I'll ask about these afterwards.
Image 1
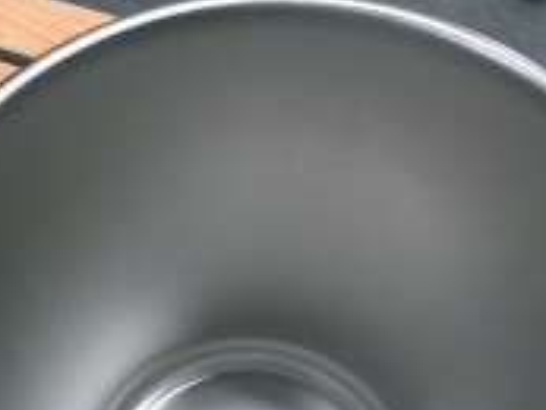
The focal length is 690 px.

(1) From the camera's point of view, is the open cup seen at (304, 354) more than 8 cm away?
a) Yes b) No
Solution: a)
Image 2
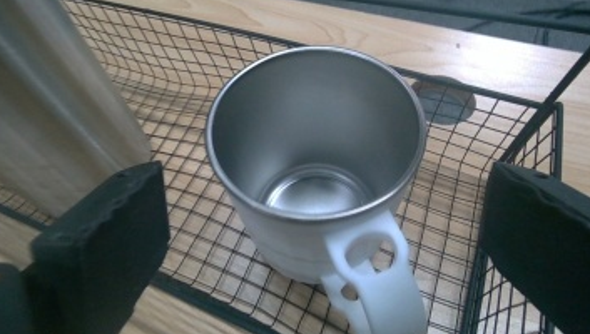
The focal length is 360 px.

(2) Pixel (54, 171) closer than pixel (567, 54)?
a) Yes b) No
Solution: a)
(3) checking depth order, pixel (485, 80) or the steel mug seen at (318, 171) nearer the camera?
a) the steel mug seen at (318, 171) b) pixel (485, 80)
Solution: a)
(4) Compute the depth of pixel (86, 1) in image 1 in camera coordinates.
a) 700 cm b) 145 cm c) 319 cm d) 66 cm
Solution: b)
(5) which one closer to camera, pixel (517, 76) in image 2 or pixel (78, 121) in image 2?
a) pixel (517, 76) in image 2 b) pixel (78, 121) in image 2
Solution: b)
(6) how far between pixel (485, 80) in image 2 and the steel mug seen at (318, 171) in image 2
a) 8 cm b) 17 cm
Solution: b)
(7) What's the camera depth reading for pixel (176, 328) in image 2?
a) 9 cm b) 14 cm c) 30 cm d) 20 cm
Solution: d)
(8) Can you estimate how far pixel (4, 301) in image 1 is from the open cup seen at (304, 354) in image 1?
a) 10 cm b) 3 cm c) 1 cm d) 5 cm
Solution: d)
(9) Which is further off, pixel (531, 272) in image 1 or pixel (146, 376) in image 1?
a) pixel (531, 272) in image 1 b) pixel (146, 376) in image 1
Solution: b)
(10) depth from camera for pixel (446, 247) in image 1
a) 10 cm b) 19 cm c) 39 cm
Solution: a)
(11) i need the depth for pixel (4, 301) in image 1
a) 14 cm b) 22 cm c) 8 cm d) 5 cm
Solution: c)
